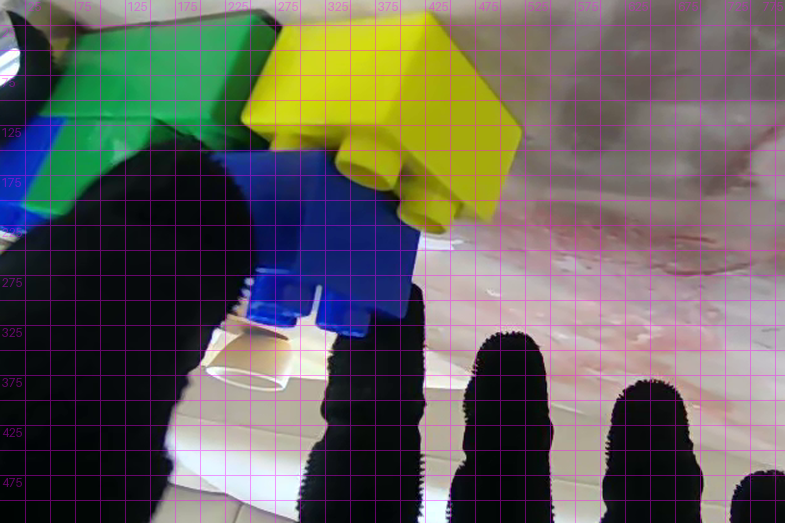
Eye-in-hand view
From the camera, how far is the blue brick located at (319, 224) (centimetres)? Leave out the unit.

10.1

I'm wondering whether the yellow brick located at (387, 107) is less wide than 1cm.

No

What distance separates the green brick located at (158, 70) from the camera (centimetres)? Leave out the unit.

12.4

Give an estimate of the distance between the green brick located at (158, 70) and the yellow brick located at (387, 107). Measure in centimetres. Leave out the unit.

5.4

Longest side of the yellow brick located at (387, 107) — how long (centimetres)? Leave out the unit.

4.6

